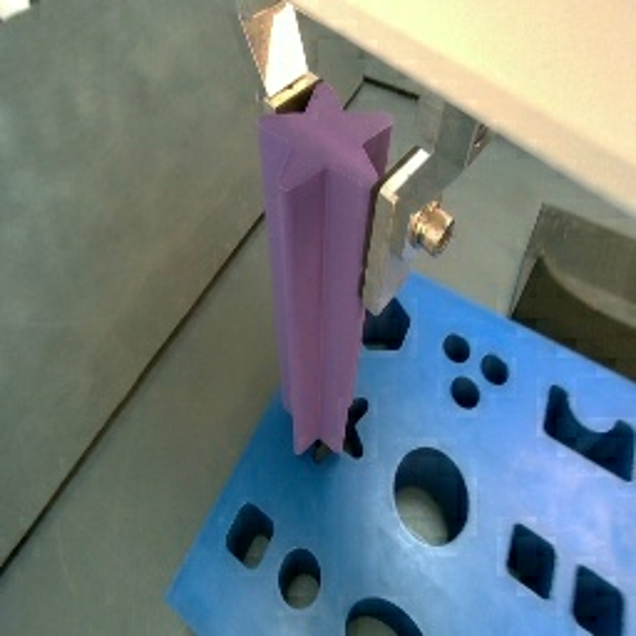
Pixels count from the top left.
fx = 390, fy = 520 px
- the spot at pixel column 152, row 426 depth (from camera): 30.9 cm
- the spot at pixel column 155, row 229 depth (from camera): 33.4 cm
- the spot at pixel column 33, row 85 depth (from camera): 27.0 cm
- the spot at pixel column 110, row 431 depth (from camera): 30.8 cm
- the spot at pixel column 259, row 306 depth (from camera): 36.1 cm
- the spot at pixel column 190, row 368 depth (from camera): 33.2 cm
